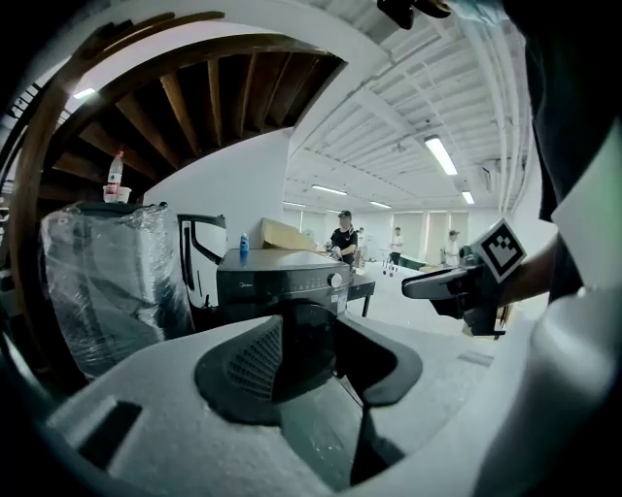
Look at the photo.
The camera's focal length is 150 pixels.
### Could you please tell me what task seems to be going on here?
A gripper appears to be working in front of a dark appliance with a control knob, though the exact task isn't clear.

### please estimate depth for point x=274, y=254
Round it. Reply in plain English.
It's roughly 0.9 m from the lens.

### how far is it point x=227, y=167 to the machine at x=282, y=278
Round it. Reply in plain English.
Best guess: 1.7 m.

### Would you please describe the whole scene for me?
This is a wide, fisheye view of a bright indoor space with white walls, ceiling lights and a wooden staircase overhead on the left. A dark appliance with a round knob stands near the middle, with a bulky item wrapped in clear plastic to its left. A few people are in the background, and parts of gripper equipment are visible in the foreground and on the right.

### Given point x=402, y=164 and point x=373, y=176, return the one closer to the camera. Reply in plain English.
Point x=402, y=164 is nearer.

### What's nearer the camera in this picture, point x=365, y=121 or the machine at x=282, y=278? Reply in plain English.
The machine at x=282, y=278 sits closer.

